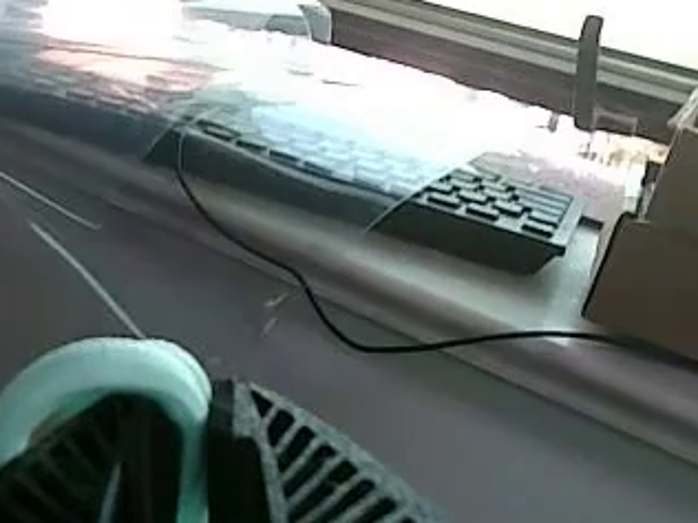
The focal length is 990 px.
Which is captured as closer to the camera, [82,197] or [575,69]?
[82,197]

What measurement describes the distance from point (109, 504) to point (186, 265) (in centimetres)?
41.9

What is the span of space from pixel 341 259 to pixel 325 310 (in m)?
0.028

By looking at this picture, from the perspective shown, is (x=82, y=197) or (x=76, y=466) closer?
(x=76, y=466)

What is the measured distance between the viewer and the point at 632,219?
0.404 m

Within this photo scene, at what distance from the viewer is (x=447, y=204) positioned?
1.566ft

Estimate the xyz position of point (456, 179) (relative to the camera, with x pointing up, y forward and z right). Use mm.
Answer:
(42, 516, 55)

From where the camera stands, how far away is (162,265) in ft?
1.743

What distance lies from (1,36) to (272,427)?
493 millimetres

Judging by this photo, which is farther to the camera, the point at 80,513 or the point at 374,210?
the point at 374,210

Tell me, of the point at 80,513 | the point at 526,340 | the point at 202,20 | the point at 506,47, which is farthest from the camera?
the point at 506,47

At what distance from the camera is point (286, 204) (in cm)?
49.2

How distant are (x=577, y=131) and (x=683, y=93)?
8.5cm

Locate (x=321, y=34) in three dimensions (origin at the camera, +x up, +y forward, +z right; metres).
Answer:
(0.155, 0.677, -0.019)

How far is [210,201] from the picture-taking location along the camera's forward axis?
0.491 m

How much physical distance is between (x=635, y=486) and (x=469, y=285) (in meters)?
0.108

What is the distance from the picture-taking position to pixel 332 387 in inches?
19.56

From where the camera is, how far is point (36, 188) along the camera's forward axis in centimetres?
51.8

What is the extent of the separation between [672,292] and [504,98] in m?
0.441

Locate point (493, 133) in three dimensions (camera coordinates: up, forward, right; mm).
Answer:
(72, 569, 81)

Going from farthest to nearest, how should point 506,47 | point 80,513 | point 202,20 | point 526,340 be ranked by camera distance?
point 506,47, point 202,20, point 526,340, point 80,513

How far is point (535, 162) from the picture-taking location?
56.8cm

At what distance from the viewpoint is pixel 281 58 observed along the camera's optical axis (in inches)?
24.47
